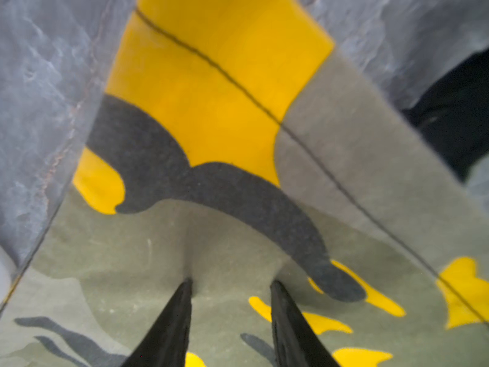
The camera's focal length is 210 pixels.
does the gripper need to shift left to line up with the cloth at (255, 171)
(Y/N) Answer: N
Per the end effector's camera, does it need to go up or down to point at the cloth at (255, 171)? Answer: Shift up, then it points at the cloth at (255, 171).
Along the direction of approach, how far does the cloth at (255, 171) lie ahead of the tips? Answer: The cloth at (255, 171) is 1.1 centimetres ahead.
